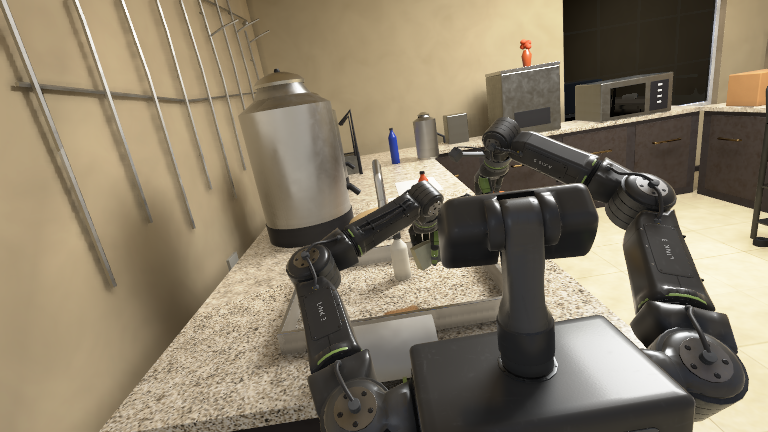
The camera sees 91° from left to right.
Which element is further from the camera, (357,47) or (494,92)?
(357,47)

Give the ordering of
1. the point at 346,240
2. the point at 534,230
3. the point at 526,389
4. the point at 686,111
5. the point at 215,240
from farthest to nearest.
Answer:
the point at 686,111, the point at 215,240, the point at 346,240, the point at 526,389, the point at 534,230

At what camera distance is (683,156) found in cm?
391.9

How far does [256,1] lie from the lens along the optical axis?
13.174 feet

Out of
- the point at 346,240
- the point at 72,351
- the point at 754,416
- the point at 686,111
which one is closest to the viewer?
the point at 346,240

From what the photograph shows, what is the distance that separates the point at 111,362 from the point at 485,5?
4.473 metres

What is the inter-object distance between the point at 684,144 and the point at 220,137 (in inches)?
174.61

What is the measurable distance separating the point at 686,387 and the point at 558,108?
3.778 meters

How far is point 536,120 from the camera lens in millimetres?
3753

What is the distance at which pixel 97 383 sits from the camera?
4.375 ft

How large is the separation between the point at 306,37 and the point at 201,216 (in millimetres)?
2717

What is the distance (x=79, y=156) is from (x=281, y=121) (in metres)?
0.758

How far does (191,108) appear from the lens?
2.379m

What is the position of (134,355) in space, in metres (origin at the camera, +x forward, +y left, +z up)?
(1.535, 1.019, -0.570)

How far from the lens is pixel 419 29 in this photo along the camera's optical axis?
13.644 ft

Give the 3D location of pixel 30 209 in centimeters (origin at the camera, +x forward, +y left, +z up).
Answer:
(119.0, 111.9, 2.1)

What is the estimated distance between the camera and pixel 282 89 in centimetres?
159.5

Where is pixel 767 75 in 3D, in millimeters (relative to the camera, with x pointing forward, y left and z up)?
(3184, -3248, 1190)

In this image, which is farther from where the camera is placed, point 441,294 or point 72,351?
point 72,351

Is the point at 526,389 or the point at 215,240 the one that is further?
the point at 215,240

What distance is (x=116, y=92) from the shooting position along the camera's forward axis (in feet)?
5.424

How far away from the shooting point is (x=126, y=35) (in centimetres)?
183.3

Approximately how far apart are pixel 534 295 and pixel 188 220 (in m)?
2.137
